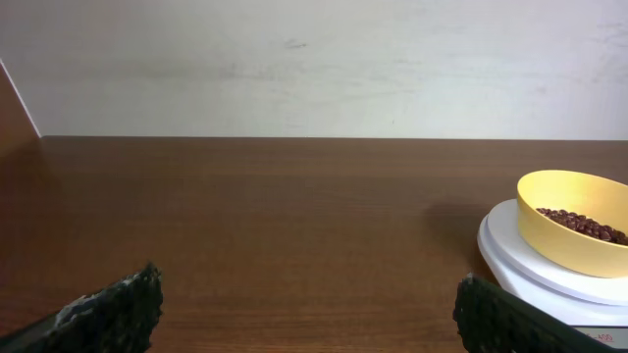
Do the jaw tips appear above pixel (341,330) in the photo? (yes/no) Yes
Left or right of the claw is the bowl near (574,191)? right
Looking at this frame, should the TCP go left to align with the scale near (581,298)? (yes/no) No
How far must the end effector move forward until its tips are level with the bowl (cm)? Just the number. 22
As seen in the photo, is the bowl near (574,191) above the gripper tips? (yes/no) Yes
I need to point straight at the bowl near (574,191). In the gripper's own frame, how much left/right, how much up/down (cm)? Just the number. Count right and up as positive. (28, -9)
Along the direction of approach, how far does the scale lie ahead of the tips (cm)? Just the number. 13
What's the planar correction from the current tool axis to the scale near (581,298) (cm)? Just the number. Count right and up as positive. (23, -14)
